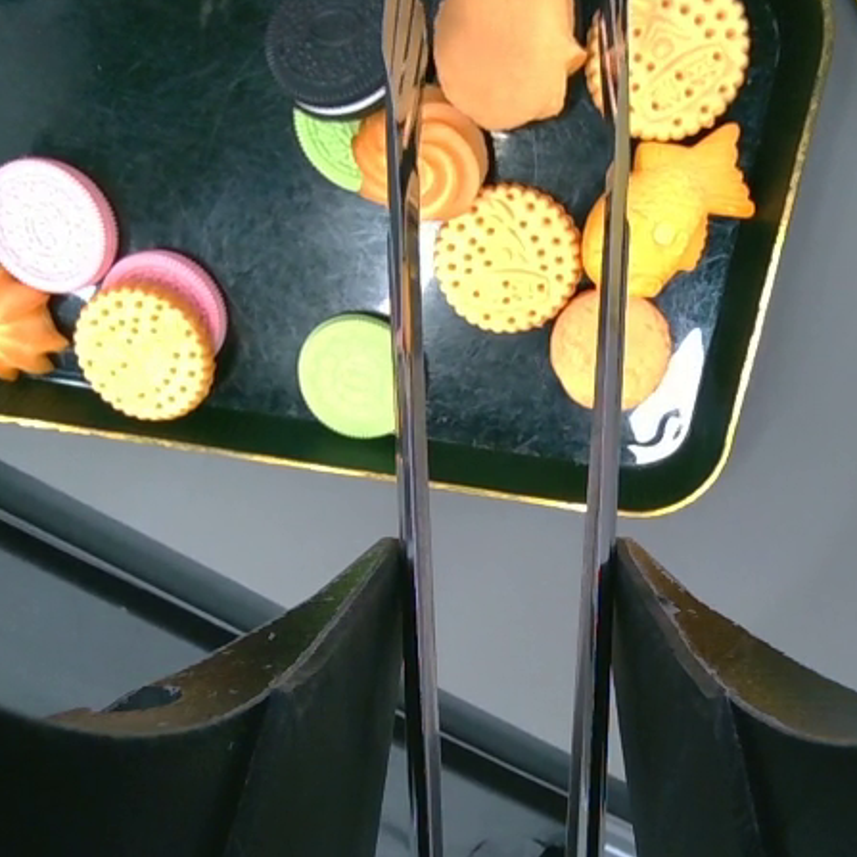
Is the tray seen at x=138, y=83 on the left or right of the gripper as seen in the photo? Reply in plain English.
I'd say left.

What distance is the ridged orange cookie seen at x=689, y=39 from the robot's fingertips? Reply in plain English.
Something like 165mm.

Looking down the gripper's axis, how far ahead of the tips is the tray seen at x=138, y=83? Reply in plain English.
Around 167mm forward.

